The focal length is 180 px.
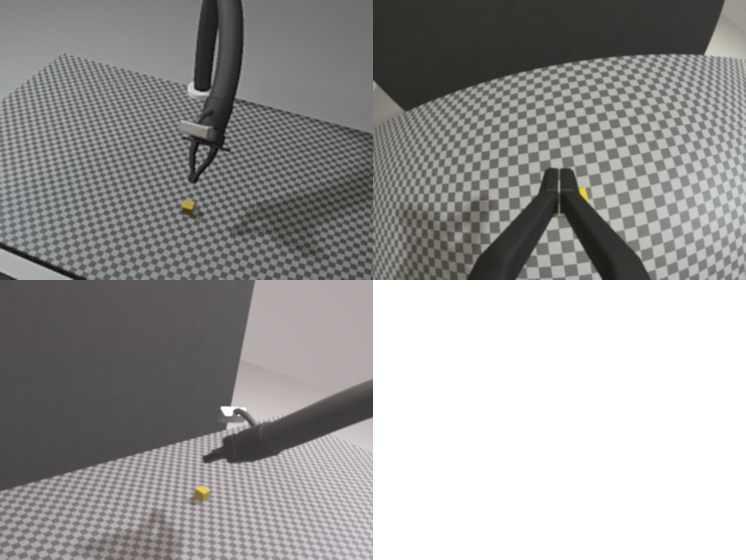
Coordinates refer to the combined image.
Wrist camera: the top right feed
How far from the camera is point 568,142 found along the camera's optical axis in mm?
237

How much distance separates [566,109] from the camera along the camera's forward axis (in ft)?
0.862

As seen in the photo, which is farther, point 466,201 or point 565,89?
point 565,89

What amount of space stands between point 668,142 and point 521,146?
204mm

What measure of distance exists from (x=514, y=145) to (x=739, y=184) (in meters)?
0.345

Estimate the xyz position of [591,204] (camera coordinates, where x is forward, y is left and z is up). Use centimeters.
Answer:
(19.5, -3.7, -7.4)

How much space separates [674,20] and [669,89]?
45.7 centimetres

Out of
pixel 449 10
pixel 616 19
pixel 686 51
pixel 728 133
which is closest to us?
pixel 728 133

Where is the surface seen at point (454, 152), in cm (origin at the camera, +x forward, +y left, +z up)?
(25.5, 16.9, -2.0)

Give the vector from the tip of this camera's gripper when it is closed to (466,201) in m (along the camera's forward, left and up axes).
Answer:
(0.105, 0.127, -0.060)

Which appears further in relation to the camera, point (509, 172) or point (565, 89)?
point (565, 89)

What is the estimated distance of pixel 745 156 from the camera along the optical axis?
0.180m

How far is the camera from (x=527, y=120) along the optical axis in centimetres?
26.3

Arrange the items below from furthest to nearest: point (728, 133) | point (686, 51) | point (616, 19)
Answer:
point (686, 51) → point (616, 19) → point (728, 133)

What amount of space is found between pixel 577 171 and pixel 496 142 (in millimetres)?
124

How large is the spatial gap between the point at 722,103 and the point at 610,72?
0.749 feet

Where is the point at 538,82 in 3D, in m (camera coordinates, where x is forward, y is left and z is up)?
(0.299, 0.037, 0.099)

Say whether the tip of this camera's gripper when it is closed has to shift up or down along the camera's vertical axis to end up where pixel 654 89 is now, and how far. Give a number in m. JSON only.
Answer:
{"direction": "up", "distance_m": 0.107}

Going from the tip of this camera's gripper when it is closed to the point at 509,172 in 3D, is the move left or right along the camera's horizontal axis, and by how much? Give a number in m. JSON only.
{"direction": "left", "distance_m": 0.065}

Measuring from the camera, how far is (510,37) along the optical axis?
493 mm

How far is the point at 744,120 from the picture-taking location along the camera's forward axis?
20.8 cm

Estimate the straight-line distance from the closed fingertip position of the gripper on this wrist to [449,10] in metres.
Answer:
0.569

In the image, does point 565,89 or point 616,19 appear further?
point 616,19

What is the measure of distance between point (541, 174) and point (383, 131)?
48.1 cm

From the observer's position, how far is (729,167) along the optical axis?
0.591 feet

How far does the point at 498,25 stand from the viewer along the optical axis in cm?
44.6

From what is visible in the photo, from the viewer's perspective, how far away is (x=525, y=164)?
230 millimetres
